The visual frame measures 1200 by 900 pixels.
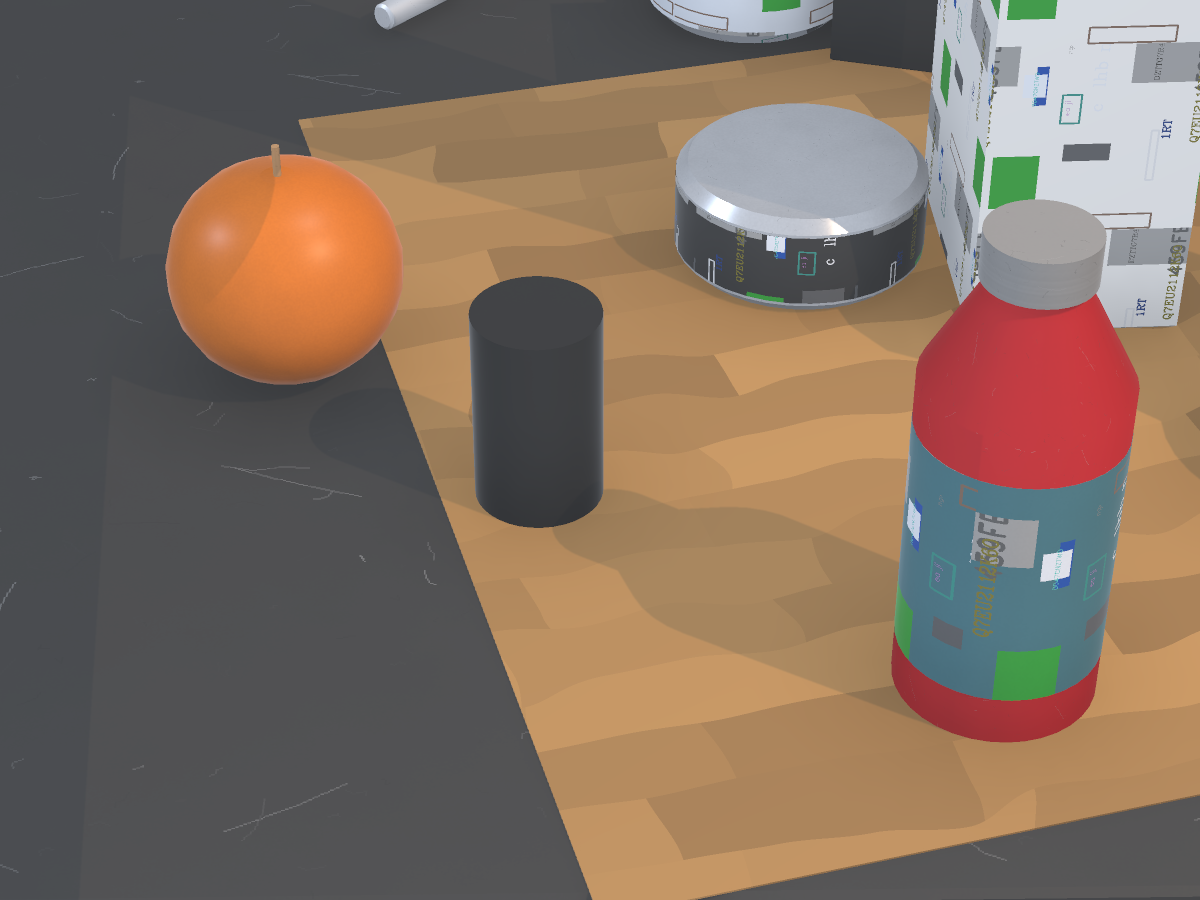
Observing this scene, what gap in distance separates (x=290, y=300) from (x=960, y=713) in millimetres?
240

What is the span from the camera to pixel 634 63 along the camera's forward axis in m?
1.009

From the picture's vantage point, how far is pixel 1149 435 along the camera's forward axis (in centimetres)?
81.2

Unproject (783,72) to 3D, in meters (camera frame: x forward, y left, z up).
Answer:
(1.002, -0.070, 0.144)

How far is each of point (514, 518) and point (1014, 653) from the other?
166mm

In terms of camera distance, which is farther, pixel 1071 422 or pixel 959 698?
pixel 959 698

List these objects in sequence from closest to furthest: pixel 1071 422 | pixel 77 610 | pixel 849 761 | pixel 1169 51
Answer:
pixel 1071 422 < pixel 849 761 < pixel 77 610 < pixel 1169 51

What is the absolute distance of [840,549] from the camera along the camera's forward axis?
76.7cm

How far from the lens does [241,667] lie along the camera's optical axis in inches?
28.57

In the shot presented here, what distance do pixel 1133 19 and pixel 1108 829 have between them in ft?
0.846

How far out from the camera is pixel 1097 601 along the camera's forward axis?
68.4 cm

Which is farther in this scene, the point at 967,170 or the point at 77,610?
the point at 967,170

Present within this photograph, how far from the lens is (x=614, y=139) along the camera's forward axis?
96.0 cm

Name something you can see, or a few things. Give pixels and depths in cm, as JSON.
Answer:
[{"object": "bottle", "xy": [1015, 486], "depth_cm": 65.0}]

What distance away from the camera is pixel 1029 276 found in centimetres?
62.9

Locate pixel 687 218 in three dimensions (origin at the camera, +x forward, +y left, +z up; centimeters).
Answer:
(87.3, -2.9, 7.7)

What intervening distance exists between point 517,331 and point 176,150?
0.259m

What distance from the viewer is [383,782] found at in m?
0.689
